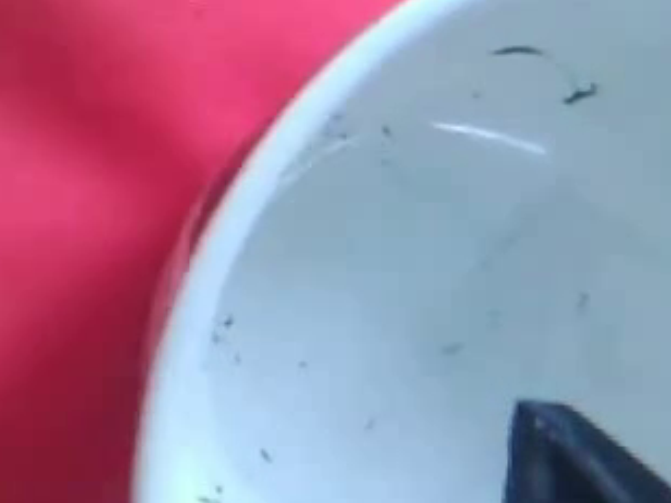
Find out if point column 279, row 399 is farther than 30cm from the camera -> No
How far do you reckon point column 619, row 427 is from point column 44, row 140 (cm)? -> 11
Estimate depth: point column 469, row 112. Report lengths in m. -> 0.18
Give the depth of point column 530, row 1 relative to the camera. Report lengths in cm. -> 14
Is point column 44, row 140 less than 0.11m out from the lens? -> No
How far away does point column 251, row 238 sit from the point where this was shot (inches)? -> 7
